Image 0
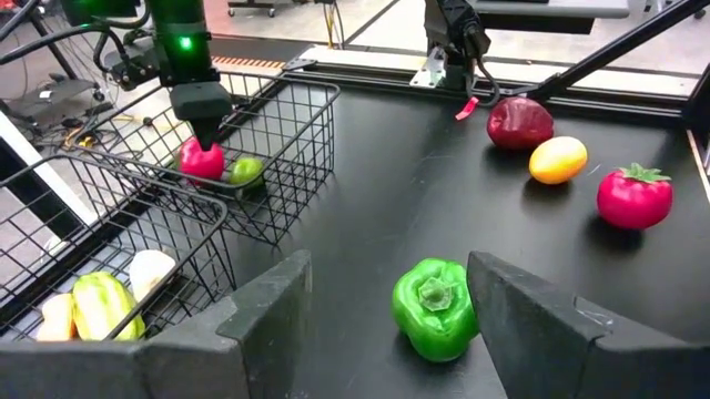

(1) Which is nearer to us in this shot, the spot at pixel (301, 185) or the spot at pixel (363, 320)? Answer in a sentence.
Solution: Between the spot at pixel (301, 185) and the spot at pixel (363, 320), the one more in the foreground is the spot at pixel (363, 320).
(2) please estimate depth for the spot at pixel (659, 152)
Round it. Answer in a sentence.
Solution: The spot at pixel (659, 152) has a depth from the camera of 50 centimetres.
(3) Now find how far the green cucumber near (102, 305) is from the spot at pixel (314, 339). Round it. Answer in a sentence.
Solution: The distance separating the spot at pixel (314, 339) and the green cucumber near (102, 305) is roughly 21 centimetres.
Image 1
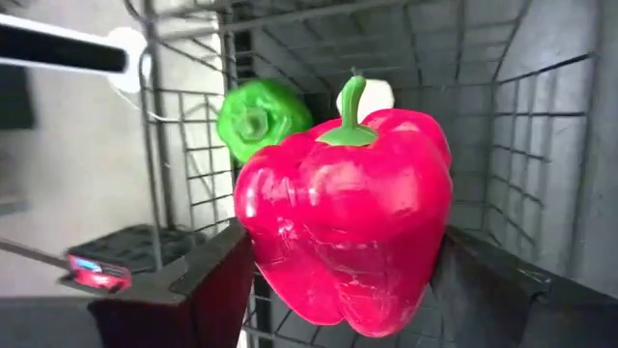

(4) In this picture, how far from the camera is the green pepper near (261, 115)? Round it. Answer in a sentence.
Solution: The z-distance from the camera to the green pepper near (261, 115) is 26 centimetres.
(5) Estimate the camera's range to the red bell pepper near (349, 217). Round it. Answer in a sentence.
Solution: From the look of it, the red bell pepper near (349, 217) is 8 centimetres from the camera.
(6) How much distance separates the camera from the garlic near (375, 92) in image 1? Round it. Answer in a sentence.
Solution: The garlic near (375, 92) in image 1 lies at roughly 25 centimetres from the camera.
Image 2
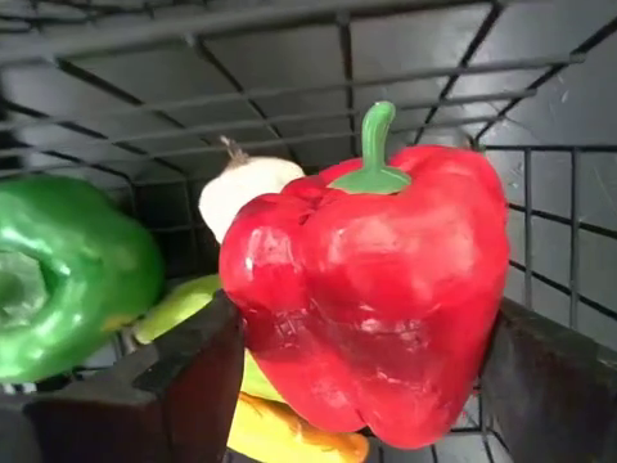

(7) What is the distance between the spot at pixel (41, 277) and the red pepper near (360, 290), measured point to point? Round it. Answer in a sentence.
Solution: The distance of the spot at pixel (41, 277) from the red pepper near (360, 290) is about 12 centimetres.
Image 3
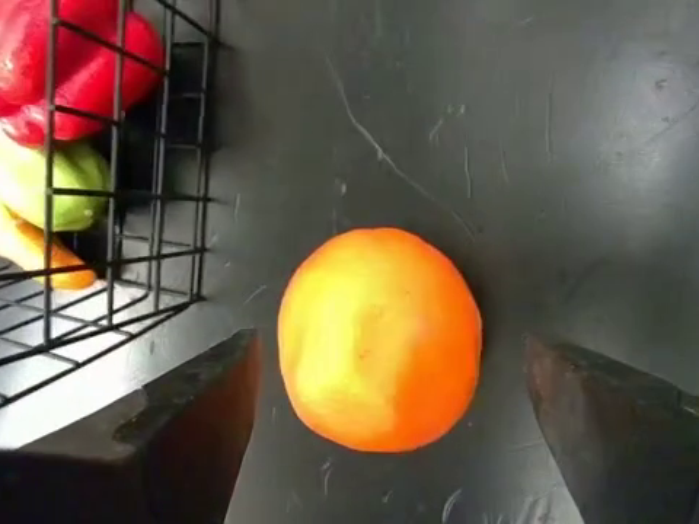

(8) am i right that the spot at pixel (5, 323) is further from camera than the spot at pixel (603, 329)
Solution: yes
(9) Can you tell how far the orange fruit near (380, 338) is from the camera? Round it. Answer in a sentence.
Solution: From the viewpoint of this photo, the orange fruit near (380, 338) is 13 centimetres away.
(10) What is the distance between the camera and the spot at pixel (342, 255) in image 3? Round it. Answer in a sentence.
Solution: The range from the camera to the spot at pixel (342, 255) in image 3 is 14 centimetres.
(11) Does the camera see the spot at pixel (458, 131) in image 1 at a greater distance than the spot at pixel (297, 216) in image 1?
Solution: yes
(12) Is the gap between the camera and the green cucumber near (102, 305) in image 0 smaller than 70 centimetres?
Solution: yes
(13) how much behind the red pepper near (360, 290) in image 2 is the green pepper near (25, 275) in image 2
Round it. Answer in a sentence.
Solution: The green pepper near (25, 275) in image 2 sits deeper in the scene than the red pepper near (360, 290) in image 2, by 7 centimetres.
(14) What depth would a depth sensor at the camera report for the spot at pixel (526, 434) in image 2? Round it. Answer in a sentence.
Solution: From the lens, the spot at pixel (526, 434) in image 2 is about 8 centimetres away.
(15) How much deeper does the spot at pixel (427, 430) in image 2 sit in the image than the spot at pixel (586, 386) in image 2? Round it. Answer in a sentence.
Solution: Relative to the camera, the spot at pixel (427, 430) in image 2 is deeper than the spot at pixel (586, 386) in image 2 by 4 centimetres.
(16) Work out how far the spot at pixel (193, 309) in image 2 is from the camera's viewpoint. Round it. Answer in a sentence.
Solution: The spot at pixel (193, 309) in image 2 has a depth from the camera of 18 centimetres.
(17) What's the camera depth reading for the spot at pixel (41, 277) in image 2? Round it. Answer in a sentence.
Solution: The camera's distance to the spot at pixel (41, 277) in image 2 comes out to 15 centimetres.
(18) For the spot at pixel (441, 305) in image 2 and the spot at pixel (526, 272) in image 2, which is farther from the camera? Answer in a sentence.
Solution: Of the spot at pixel (441, 305) in image 2 and the spot at pixel (526, 272) in image 2, the more remote from the camera is the spot at pixel (526, 272) in image 2.
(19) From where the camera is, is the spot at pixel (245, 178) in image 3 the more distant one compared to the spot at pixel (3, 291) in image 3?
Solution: no
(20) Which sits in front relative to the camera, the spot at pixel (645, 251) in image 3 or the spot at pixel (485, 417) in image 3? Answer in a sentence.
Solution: Weighing the spot at pixel (645, 251) in image 3 against the spot at pixel (485, 417) in image 3 for camera distance, the nearer is the spot at pixel (645, 251) in image 3.
